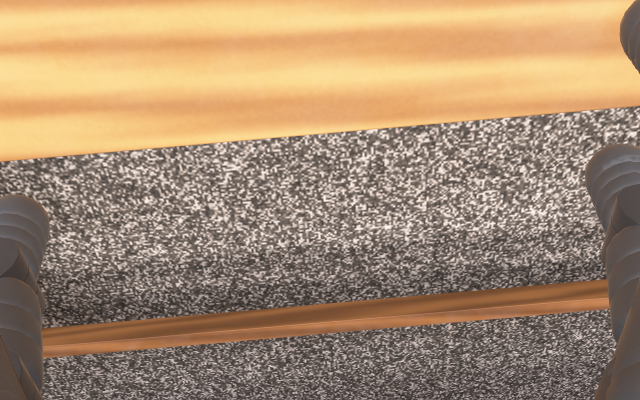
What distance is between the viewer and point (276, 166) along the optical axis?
4.748 ft

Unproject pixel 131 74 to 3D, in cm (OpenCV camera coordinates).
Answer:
(-13.0, -8.6, 40.9)

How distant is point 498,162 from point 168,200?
2.718 feet

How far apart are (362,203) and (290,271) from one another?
0.299 meters

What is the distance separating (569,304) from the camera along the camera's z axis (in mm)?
1382

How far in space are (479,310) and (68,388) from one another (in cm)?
133.8

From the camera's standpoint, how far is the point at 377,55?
0.410m

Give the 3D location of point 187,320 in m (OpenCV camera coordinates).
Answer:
(-0.314, 0.286, 1.410)

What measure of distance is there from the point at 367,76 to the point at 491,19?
0.091 m

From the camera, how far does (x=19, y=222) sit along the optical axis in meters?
0.135

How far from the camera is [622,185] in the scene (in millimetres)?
130

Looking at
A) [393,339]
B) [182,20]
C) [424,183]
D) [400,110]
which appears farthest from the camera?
[393,339]

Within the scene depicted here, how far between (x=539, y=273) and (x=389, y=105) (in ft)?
4.693

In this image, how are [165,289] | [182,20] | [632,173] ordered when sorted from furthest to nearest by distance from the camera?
[165,289]
[182,20]
[632,173]

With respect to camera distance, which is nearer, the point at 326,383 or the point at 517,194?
the point at 517,194

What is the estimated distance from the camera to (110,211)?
1.502m

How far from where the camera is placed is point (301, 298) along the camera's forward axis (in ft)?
5.647

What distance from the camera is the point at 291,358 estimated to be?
187.8 cm

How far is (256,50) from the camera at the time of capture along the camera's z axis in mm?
404

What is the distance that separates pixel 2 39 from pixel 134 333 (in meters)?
1.106

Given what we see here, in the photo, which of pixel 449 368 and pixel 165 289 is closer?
pixel 165 289

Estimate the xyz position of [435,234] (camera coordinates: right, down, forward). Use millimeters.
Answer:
(311, 93, 1603)

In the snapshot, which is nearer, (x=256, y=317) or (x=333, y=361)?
(x=256, y=317)
